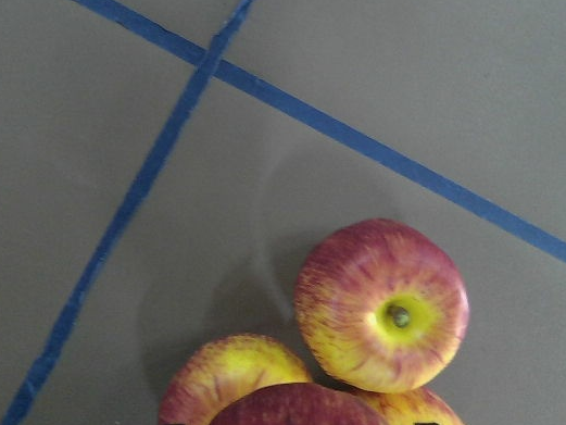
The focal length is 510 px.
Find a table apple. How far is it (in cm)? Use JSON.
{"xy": [381, 305], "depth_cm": 20.0}
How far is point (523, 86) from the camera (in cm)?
26.9
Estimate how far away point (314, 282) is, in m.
0.209
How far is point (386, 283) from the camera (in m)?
0.199
